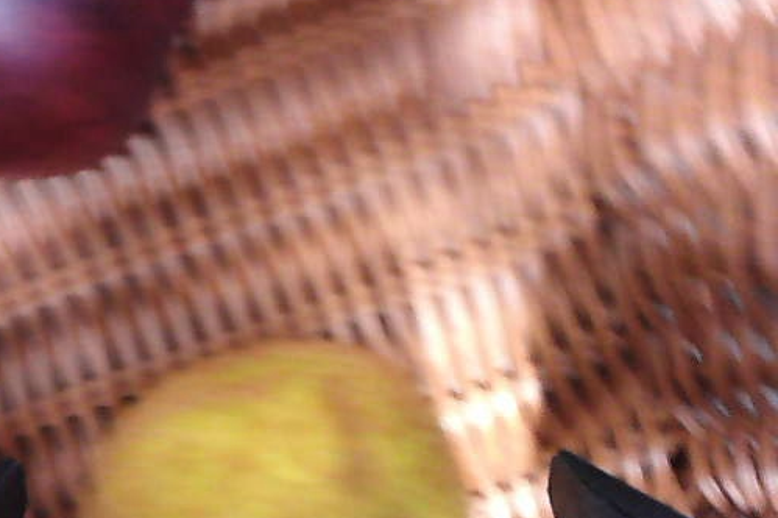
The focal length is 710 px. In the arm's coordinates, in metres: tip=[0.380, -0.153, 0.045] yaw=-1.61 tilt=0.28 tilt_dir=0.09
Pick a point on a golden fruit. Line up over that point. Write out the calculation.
Golden fruit: at (287, 515)
Going straight down, the gripper lands at: (296, 474)
Offset right in the image ≈ 0.000 m
Offset up in the image ≈ 0.007 m, ignoring height (the point only appears below the landing spot because of the viewpoint)
Image right, in the arm's axes = (cos(yaw), sin(yaw)) = (cos(-1.61), sin(-1.61)) = (-0.039, -0.999)
Image up, in the arm's axes = (-sin(yaw), cos(yaw)) = (0.999, -0.039)
Move = offset right × image right + offset up × image up = 0.000 × (-0.039, -0.999) + 0.007 × (0.999, -0.039) = (0.007, 0.000) m
Goal = tip + move = (0.380, -0.153) + (0.007, 0.000) = (0.387, -0.153) m
Distance to move = √(0.007² + 0.000²) = 0.007 m
Lined up to begin with (within 0.02 m)? 0.007 < 0.02, so yes
